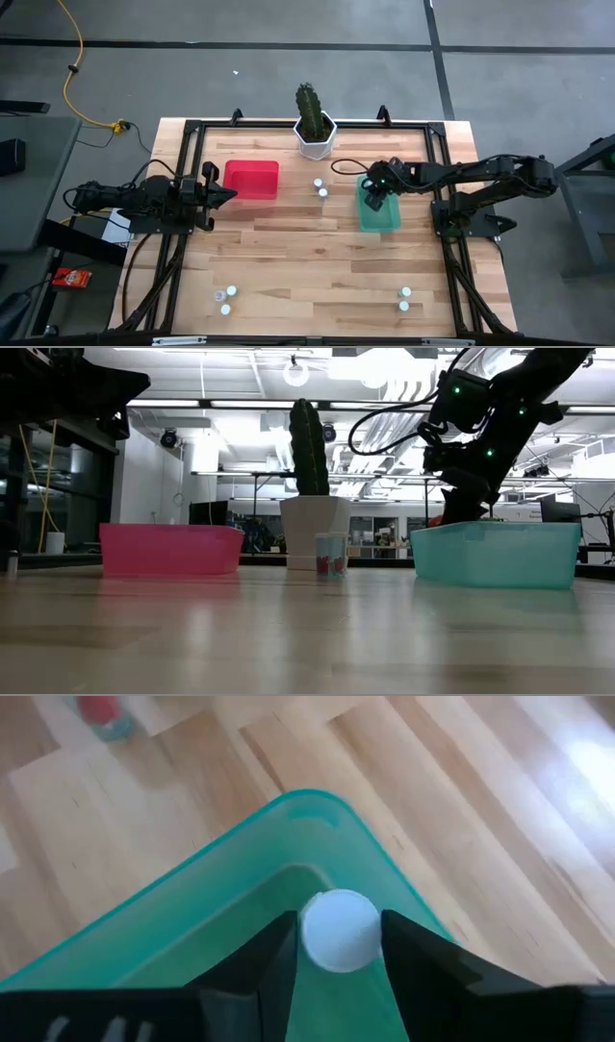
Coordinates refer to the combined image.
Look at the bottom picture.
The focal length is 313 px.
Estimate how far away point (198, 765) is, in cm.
17.4
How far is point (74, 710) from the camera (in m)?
0.175
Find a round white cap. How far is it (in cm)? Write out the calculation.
Position in the image: (340, 931)
Opposite edges: (340, 889), (340, 972)
Span in the image = 972 - 889 = 83 px
Physical span ≈ 2.5 cm
Distance = focal length · physical span / span in the image = 313 · 2.5 / 83 = 9.4 cm
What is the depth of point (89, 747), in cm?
17.1
